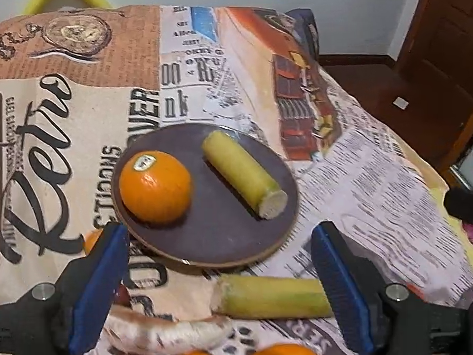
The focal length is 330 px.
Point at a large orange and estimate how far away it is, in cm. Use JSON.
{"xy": [155, 185], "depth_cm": 27.2}
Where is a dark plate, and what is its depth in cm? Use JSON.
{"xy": [219, 232], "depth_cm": 30.4}
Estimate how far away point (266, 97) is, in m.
0.486
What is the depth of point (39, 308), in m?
0.066
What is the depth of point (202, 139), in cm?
39.2
